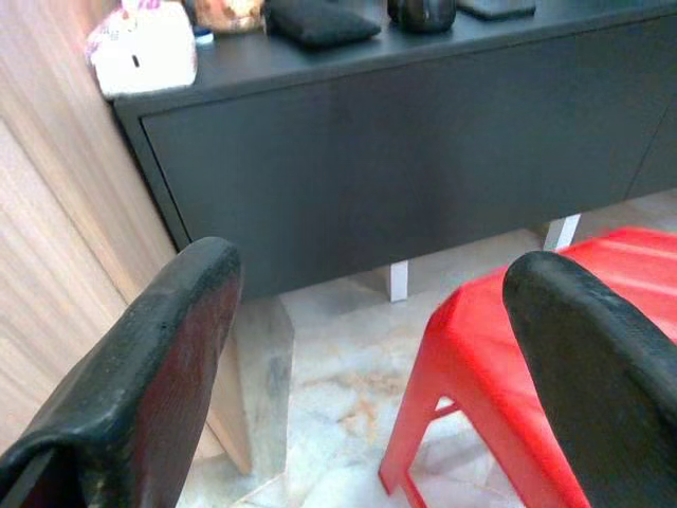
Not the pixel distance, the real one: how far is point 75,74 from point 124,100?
5.6cm

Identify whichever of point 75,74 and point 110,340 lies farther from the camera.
Point 75,74

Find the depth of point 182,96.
44.7cm

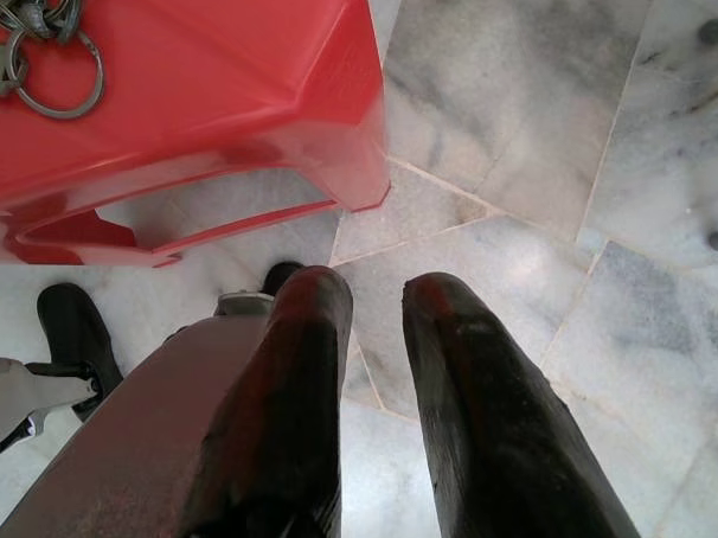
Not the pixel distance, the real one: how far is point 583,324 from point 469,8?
44.2cm

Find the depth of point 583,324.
65.3cm

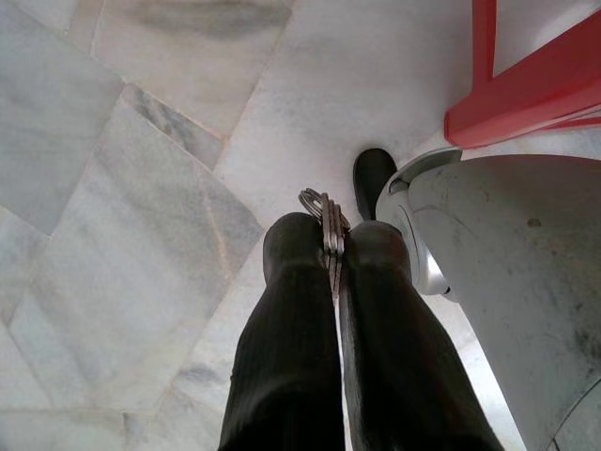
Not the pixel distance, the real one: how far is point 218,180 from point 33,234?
37.5cm

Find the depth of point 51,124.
65.3cm

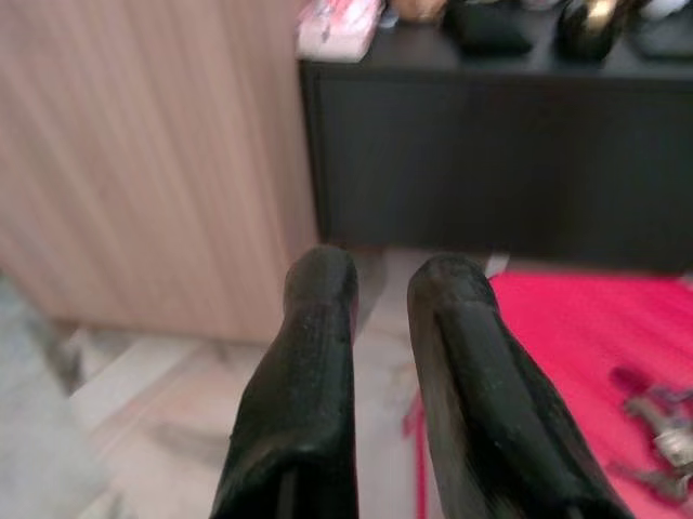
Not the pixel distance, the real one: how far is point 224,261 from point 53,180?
26.4cm

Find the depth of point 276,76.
54.9cm

